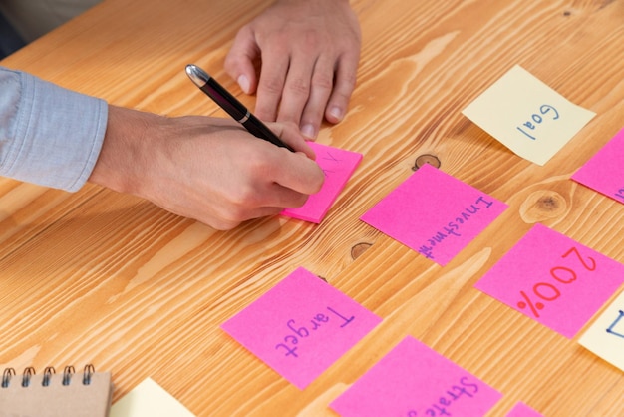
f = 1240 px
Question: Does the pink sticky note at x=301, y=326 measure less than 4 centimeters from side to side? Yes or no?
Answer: No

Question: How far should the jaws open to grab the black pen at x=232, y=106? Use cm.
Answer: 1.1 centimeters

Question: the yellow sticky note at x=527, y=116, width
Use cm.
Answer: 7.9 centimeters

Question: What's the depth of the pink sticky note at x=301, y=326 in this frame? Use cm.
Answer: 77.4 centimeters

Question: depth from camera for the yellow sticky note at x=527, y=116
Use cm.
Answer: 91.3 centimeters

